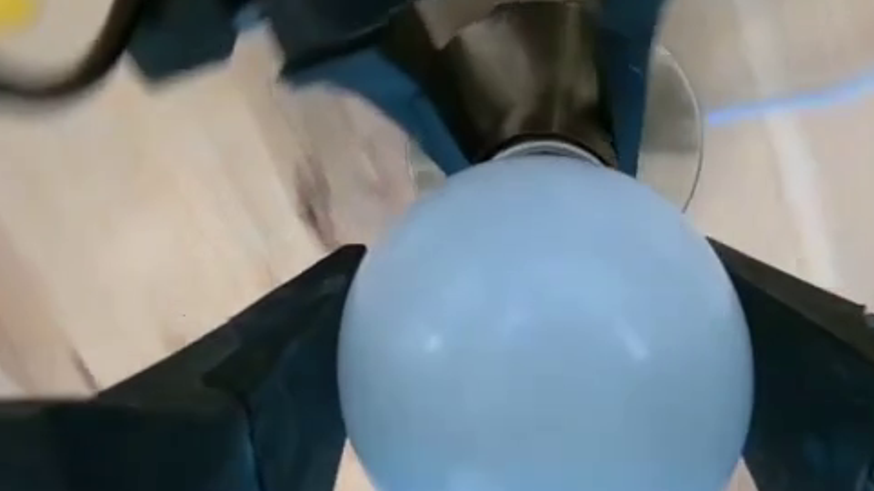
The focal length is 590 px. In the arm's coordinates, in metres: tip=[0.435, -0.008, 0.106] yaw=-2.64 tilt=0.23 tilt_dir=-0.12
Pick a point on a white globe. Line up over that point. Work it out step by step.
White globe: pixel (546, 344)
Going straight down, the gripper lands at: (531, 279)
Offset right in the picture ≈ 0.006 m
Offset up in the picture ≈ 0.006 m, after correcting for the viewing angle (in raw pixels, the point is below the landing spot)
Picture right, in the arm's axes = (cos(yaw), sin(yaw)) = (cos(-2.64), sin(-2.64)) = (-0.877, -0.481)
Picture up, in the arm's axes = (-sin(yaw), cos(yaw)) = (0.481, -0.877)
Move = offset right * picture right + offset up * picture up = 0.006 * (-0.877, -0.481) + 0.006 * (0.481, -0.877) = (-0.002, -0.008) m
Goal = tip + move = (0.435, -0.008) + (-0.002, -0.008) = (0.433, -0.016) m
Length of the move = sqrt((-0.002)^2 + (-0.008)^2) = 0.008 m
Lined up to begin with (within 0.02 m)? 0.008 < 0.02, so yes
